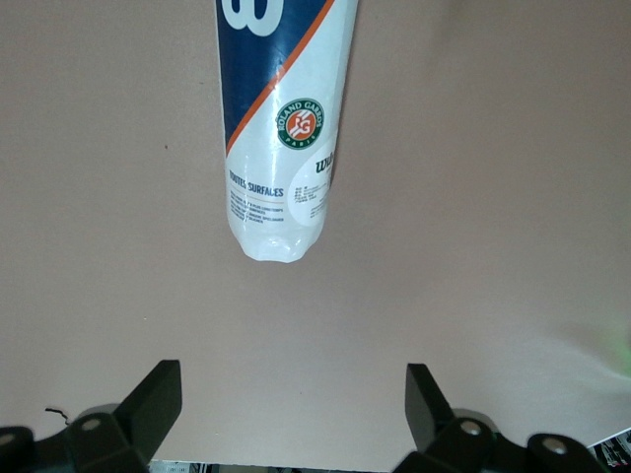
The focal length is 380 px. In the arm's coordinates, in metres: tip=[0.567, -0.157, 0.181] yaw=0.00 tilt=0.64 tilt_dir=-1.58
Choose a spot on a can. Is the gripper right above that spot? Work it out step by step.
Can: at (283, 49)
Where the gripper would land: (302, 212)
Offset right in the image ≈ -0.005 m
Offset up in the image ≈ 0.102 m
Image right, in the arm's axes = (cos(yaw), sin(yaw)) = (cos(0.00), sin(0.00)) = (1.000, 0.000)
Image up, in the arm's axes = (-sin(yaw), cos(yaw)) = (0.000, 1.000)
Move = offset right × image right + offset up × image up = -0.005 × (1.000, 0.000) + 0.102 × (0.000, 1.000) = (-0.005, 0.102) m
Target = tip + move = (0.567, -0.157) + (-0.005, 0.102) = (0.562, -0.055) m
Length of the move = √((-0.005)² + 0.102²) = 0.102 m
Lined up (within 0.02 m)? 0.102 ≥ 0.02, so no
